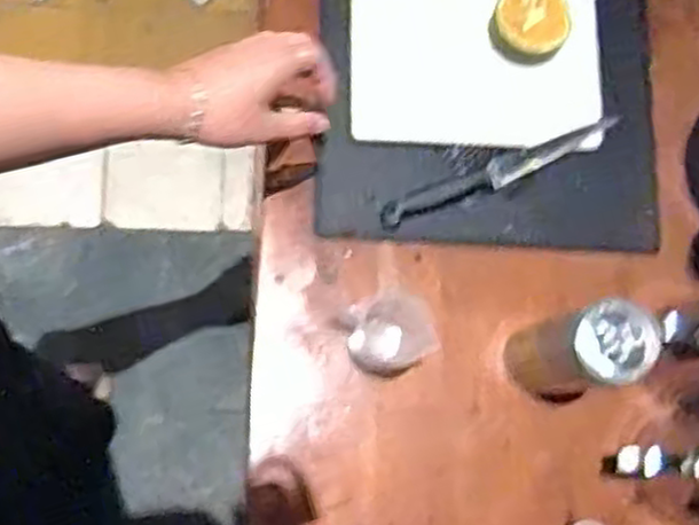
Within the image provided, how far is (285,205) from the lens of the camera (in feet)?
2.26

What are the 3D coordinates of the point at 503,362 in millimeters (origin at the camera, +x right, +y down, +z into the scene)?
(122, 81, 685)

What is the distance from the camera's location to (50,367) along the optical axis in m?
1.23

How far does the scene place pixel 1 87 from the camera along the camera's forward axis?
418 millimetres

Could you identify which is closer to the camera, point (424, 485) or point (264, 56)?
point (264, 56)

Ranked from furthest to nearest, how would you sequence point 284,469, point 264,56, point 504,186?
point 504,186 → point 284,469 → point 264,56

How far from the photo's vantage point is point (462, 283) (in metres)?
0.69

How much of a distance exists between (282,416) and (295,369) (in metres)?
0.04

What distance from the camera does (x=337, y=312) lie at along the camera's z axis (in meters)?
0.68

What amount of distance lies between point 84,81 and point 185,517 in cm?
89.8

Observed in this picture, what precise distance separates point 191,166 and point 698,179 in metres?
0.80

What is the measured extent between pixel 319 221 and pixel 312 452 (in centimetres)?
18.7

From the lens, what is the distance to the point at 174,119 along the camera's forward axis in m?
0.51

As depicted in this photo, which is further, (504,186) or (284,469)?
(504,186)

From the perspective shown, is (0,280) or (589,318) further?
(0,280)

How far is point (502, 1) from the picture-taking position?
0.71 metres

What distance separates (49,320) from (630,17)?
2.987 feet

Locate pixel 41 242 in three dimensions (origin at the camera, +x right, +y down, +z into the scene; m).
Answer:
(-0.491, -0.032, 1.273)

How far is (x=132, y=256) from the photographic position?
1293 millimetres

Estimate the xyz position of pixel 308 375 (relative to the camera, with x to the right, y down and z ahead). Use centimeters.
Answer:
(-3.4, 9.1, 66.9)

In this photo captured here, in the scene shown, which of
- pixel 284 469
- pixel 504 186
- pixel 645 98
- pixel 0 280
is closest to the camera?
pixel 284 469

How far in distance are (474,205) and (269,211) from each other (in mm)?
172

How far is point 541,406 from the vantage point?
683 mm
